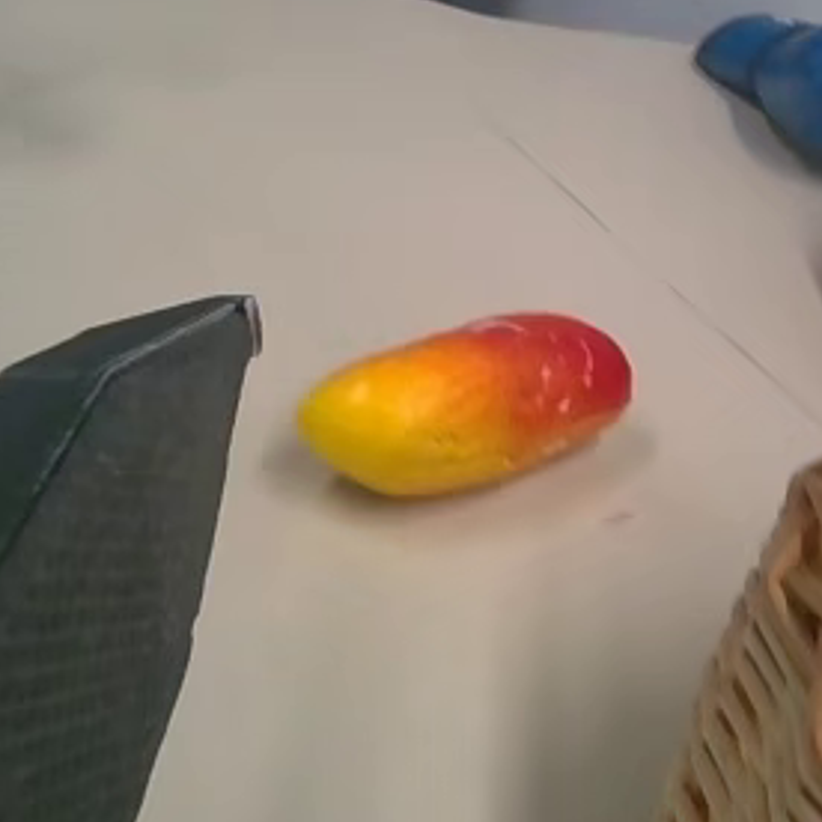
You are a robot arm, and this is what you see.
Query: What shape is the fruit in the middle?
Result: A rounded, elongated oval.
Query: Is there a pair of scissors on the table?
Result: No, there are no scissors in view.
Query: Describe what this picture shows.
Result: A yellow and red mango-like fruit lies on a pale surface, with a dark gripper finger on the left, part of a woven basket at the lower right and a blue object in the top right corner.
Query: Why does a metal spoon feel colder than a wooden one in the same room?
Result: Metal conducts heat away from your hand faster than wood does.
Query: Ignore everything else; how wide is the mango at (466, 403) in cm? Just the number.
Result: 4.6
